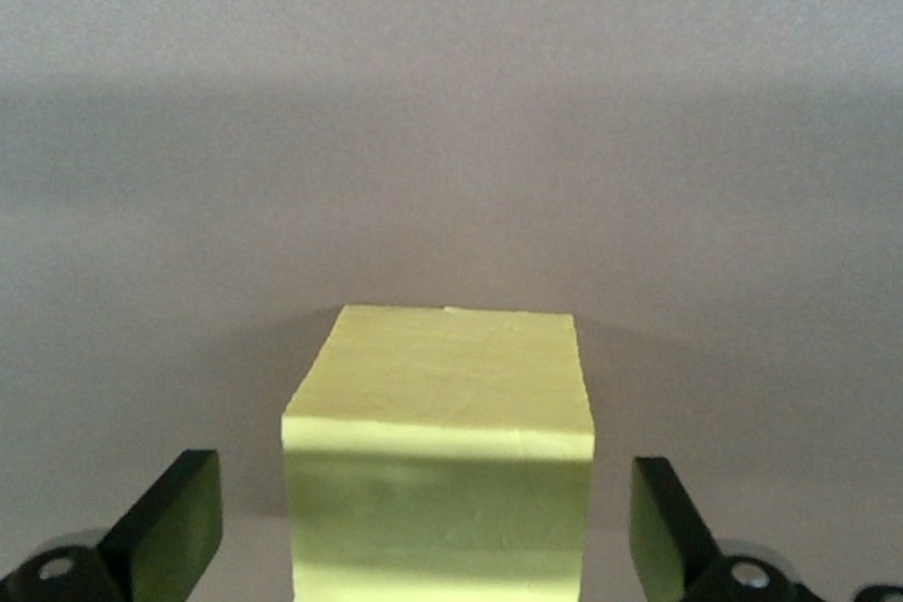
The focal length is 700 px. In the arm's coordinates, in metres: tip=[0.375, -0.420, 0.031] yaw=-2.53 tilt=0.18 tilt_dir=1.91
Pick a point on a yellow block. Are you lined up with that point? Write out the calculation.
Yellow block: pixel (438, 473)
Where the gripper would land: (426, 491)
Error right in the picture ≈ 0.005 m
Error up in the picture ≈ 0.020 m
Picture right, in the arm's axes = (cos(yaw), sin(yaw)) = (cos(-2.53), sin(-2.53)) = (-0.819, -0.574)
Picture up, in the arm's axes = (-sin(yaw), cos(yaw)) = (0.574, -0.819)
Move = error right * picture right + error up * picture up = 0.005 * (-0.819, -0.574) + 0.020 * (0.574, -0.819) = (0.007, -0.019) m
Target = tip + move = (0.375, -0.420) + (0.007, -0.019) = (0.382, -0.439) m
Length of the move = sqrt(0.007^2 + (-0.019)^2) = 0.02025 m
Lined up (within 0.02 m)? 0.02025 >= 0.02, so no
